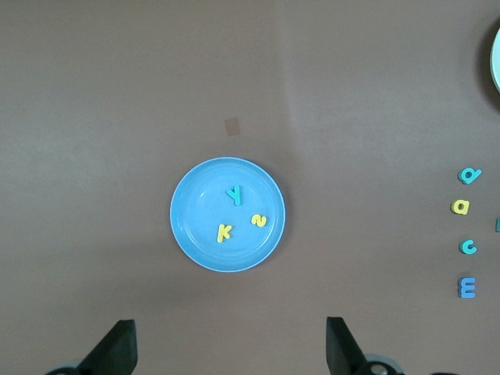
the blue plate at (209, 201) z distance from camera (centimeters):
56.7
the blue plate at (209, 201) lateral side:
left
